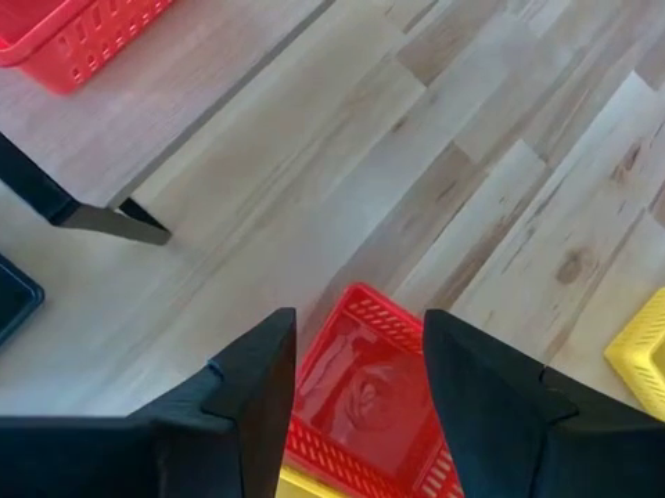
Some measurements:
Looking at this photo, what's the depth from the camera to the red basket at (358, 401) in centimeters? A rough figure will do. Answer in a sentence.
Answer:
In this image, the depth of the red basket at (358, 401) is roughly 33 cm.
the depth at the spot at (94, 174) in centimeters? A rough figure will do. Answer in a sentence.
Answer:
The distance from the camera to the spot at (94, 174) comes out to 17 cm.
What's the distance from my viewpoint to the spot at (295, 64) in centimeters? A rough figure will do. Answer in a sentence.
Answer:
The camera is separated from the spot at (295, 64) by 35 cm.
